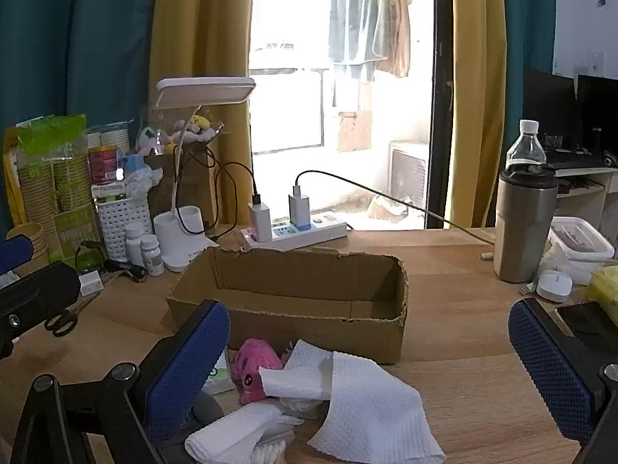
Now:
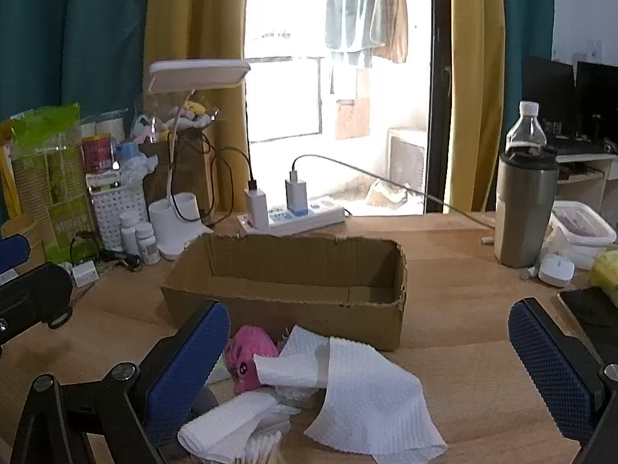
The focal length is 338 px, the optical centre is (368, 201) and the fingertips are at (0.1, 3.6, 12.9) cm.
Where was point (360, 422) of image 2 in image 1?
[361, 432]
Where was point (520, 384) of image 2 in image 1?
[517, 396]
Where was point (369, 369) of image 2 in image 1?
[371, 382]
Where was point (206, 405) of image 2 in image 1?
[212, 414]
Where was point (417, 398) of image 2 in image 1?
[417, 410]
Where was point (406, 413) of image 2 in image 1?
[406, 425]
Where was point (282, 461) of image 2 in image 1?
out of view
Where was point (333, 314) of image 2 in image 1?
[336, 328]
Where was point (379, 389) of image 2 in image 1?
[381, 401]
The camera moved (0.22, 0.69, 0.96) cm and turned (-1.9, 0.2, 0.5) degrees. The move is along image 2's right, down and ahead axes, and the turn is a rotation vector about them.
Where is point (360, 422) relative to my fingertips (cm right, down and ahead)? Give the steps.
Same point in image 1: (361, 432)
Lens distortion: too large to triangulate
Estimated depth ≈ 21.0 cm
Right of the camera ≈ -0.6 cm
Down from the camera ≈ 16.2 cm
From the fingertips = (right, down, depth) - fingertips = (-0.6, 16.2, 21.0) - (0.1, 3.6, 12.9) = (-0.7, 12.6, 8.1) cm
Would closing now pinch that exact spot? no
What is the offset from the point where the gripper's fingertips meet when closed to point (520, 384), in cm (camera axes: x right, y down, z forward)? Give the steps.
Same point in image 1: (517, 396)
Lens distortion: too large to triangulate
Estimated depth ≈ 26.3 cm
Right of the camera ≈ 14.4 cm
Down from the camera ≈ 17.4 cm
From the fingertips = (right, down, depth) - fingertips = (14.4, 17.4, 26.3) - (0.1, 3.6, 12.9) = (14.3, 13.8, 13.4) cm
Would closing now pinch that exact spot? no
